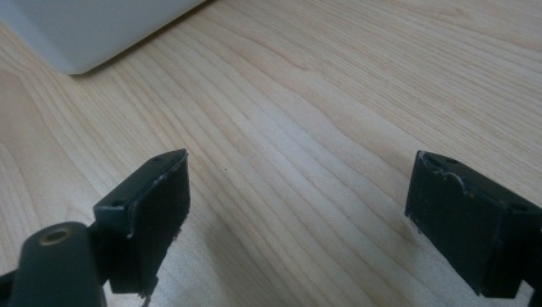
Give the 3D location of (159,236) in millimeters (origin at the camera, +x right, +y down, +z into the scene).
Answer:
(-29, 22, 73)

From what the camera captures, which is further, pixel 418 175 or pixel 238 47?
pixel 238 47

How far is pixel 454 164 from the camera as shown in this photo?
3.06 inches

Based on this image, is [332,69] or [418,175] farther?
[332,69]

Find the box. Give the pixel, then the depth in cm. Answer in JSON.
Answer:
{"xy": [82, 32], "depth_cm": 14.1}

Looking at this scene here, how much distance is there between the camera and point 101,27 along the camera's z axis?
145mm

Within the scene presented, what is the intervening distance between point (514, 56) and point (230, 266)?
17.2 centimetres

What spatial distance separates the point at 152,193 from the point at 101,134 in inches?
3.54

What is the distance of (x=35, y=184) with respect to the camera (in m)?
0.126

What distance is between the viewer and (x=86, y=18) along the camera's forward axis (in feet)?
0.453

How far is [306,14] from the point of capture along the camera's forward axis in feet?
0.569

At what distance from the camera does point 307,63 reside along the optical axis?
152 mm

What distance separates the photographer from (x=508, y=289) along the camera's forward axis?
6.4 cm

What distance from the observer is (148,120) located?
0.140m

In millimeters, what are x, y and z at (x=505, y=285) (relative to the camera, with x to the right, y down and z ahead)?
(54, 30, 63)

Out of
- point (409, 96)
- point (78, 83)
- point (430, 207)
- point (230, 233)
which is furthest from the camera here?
point (78, 83)

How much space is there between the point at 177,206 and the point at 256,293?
0.139 feet

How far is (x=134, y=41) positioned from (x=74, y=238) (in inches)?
5.54
